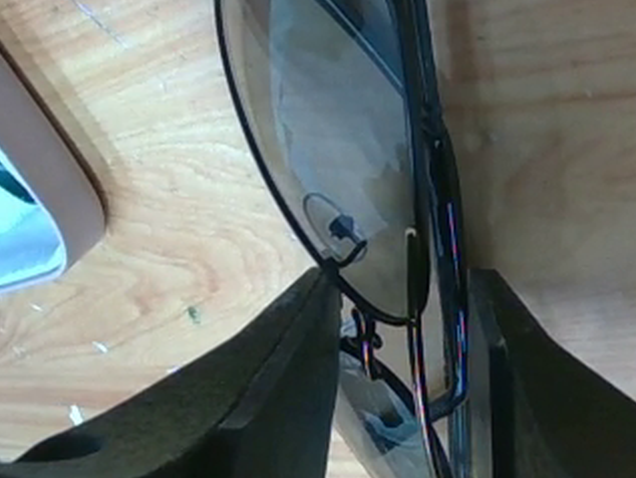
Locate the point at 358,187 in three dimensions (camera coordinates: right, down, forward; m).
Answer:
(0.006, -0.008, 0.130)

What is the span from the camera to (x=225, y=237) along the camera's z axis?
0.18 metres

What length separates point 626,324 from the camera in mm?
142

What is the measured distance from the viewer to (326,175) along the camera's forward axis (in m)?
0.13

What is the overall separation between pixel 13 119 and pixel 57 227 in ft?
0.08

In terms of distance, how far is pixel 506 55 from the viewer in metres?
0.12

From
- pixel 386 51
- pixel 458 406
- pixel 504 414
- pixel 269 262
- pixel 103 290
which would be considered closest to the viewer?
pixel 504 414

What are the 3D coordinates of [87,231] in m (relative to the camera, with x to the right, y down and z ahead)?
(-0.048, -0.002, 0.194)

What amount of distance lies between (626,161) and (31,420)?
0.743 ft

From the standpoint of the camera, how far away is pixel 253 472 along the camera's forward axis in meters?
0.09

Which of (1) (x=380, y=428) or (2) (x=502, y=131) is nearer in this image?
(2) (x=502, y=131)

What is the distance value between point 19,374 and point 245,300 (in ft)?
0.37

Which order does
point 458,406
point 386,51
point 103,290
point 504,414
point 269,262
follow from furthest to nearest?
point 103,290 → point 269,262 → point 458,406 → point 386,51 → point 504,414

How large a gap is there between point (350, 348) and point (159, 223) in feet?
0.21

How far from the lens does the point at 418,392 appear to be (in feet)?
0.47

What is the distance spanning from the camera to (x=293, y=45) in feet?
0.40

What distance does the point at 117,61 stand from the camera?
0.550 feet

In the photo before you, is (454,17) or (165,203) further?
(165,203)

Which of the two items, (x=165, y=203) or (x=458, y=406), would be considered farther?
(x=165, y=203)

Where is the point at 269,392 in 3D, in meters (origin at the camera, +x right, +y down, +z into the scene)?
(-0.005, 0.016, 0.093)

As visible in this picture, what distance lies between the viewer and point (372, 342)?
14.4 centimetres
